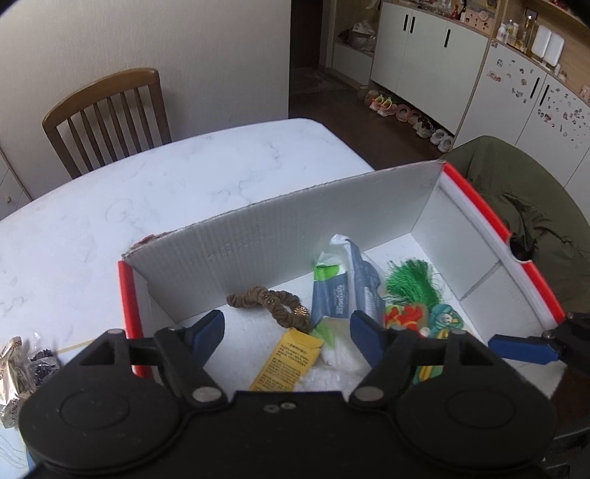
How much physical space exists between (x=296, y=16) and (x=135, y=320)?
9.190ft

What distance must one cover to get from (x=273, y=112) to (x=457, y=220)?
1016mm

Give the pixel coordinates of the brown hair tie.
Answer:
(273, 306)

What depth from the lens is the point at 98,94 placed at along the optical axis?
1.922 ft

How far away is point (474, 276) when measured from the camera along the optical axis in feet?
0.677

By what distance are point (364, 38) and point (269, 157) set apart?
2181 millimetres

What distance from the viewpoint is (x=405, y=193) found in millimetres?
217

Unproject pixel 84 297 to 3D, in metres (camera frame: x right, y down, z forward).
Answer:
(-0.217, 0.049, 0.225)

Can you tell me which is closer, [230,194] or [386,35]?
[230,194]

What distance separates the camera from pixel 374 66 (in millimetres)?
1729

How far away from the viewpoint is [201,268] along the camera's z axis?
0.180 meters

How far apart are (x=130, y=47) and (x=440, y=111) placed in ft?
5.713

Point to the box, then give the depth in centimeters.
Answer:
[332, 224], 20.9 centimeters

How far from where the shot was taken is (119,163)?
1.139 feet

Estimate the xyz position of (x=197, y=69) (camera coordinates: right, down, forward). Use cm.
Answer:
(-32.3, -62.3, 75.5)

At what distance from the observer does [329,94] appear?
6.501 ft

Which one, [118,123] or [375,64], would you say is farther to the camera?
[375,64]

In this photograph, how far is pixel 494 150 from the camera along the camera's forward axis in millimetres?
421

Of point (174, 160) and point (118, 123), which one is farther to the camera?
point (118, 123)
